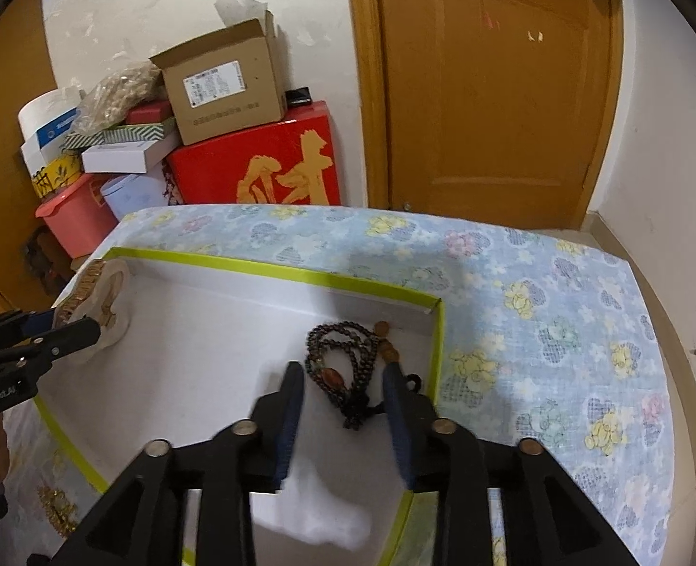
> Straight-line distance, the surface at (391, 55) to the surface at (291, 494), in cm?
83.0cm.
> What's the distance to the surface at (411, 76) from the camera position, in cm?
61.5cm.
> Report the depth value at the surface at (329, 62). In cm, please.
59.0cm.
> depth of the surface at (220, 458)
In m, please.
0.061m.
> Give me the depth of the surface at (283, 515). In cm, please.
10.1cm.
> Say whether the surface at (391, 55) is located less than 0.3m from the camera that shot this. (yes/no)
No.
